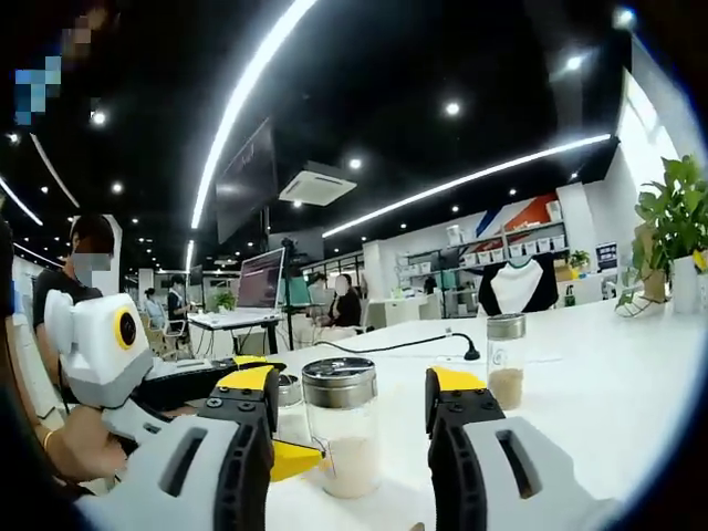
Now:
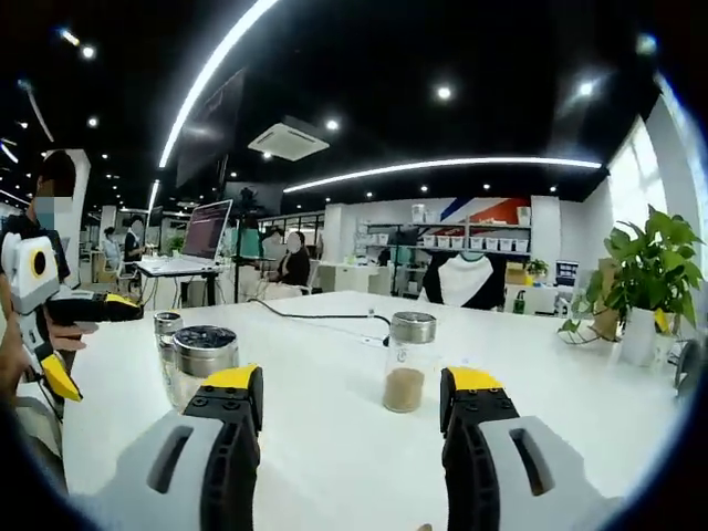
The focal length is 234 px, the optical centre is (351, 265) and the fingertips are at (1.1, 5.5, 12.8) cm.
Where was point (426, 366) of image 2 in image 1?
[523, 360]
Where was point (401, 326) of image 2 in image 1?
[495, 326]
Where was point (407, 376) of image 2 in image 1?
[508, 375]
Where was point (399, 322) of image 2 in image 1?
[494, 323]
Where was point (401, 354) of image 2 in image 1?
[496, 357]
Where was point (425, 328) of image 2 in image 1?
[519, 323]
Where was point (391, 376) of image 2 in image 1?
[491, 379]
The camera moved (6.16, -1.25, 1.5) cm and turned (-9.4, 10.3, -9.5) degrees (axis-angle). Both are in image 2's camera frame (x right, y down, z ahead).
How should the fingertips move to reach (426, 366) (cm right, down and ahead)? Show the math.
Same point in image 1: (523, 360)
Lens distortion: too large to triangulate
Depth by eye ≈ 25.4 cm
Right of the camera ≈ 9.1 cm
Down from the camera ≈ 12.3 cm
Offset = (right, down, depth) − fingertips = (9.1, 12.3, 25.4) − (1.1, 5.5, 12.8) = (8.0, 6.8, 12.6) cm
Would closing now pinch that exact spot? no
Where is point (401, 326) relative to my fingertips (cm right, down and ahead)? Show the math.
Same point in image 1: (495, 326)
Lens distortion: too large to triangulate
Depth by eye ≈ 25.6 cm
Right of the camera ≈ 5.6 cm
Down from the camera ≈ 7.0 cm
Offset = (right, down, depth) − fingertips = (5.6, 7.0, 25.6) − (1.1, 5.5, 12.8) = (4.5, 1.5, 12.8) cm
Would closing now pinch that exact spot? no
